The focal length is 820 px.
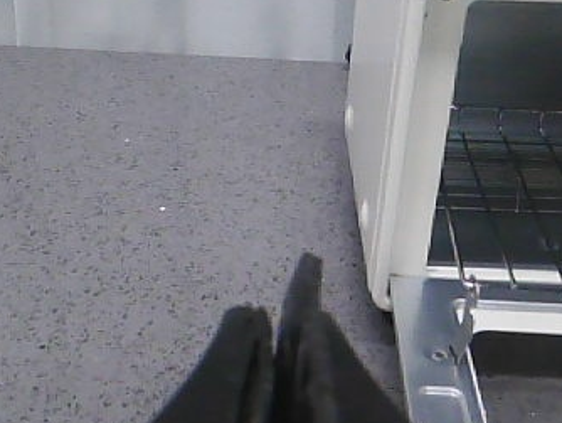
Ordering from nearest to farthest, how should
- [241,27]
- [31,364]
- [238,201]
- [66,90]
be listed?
[31,364] < [238,201] < [66,90] < [241,27]

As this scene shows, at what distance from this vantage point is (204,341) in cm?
43.2

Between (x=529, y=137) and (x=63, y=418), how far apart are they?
36.3 centimetres

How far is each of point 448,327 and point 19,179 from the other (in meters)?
0.327

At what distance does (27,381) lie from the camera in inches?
15.85

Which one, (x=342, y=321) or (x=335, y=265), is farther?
(x=335, y=265)

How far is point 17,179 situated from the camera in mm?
570

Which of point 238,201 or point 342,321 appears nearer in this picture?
point 342,321

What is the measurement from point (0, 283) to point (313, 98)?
329 mm

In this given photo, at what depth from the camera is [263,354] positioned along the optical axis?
0.358 feet

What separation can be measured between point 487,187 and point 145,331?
23.8 centimetres

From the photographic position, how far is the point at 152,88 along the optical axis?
0.707 m

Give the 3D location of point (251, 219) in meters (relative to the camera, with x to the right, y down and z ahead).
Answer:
(-0.019, 0.005, 0.534)

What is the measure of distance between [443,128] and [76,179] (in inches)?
11.73

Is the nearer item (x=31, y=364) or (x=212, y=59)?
(x=31, y=364)

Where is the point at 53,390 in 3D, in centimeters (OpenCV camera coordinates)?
(-10.9, 8.5, 39.9)

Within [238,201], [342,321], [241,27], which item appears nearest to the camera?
[342,321]

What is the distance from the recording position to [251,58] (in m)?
0.778

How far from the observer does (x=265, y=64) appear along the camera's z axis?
0.767m

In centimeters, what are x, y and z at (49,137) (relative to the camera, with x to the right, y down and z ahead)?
(-17.5, -5.6, 62.5)

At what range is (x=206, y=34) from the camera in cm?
76.6

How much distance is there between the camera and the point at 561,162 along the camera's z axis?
1.832ft

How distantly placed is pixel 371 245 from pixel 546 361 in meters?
0.108
